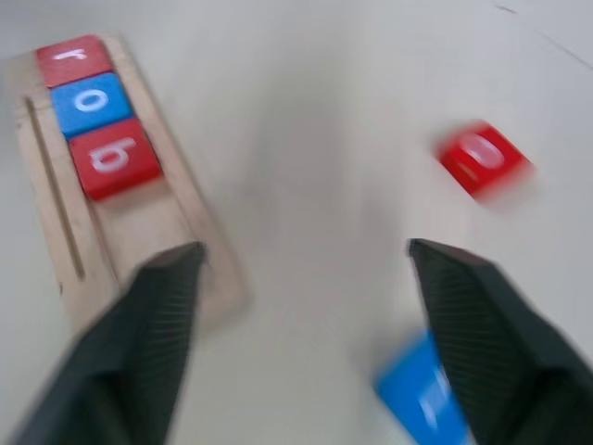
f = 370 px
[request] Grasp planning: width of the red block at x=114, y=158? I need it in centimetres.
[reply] Around 3.4 centimeters.
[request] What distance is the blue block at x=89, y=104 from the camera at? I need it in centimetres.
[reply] Around 18.8 centimeters.
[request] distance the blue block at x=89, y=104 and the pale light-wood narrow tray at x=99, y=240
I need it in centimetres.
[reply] Around 7.9 centimeters.
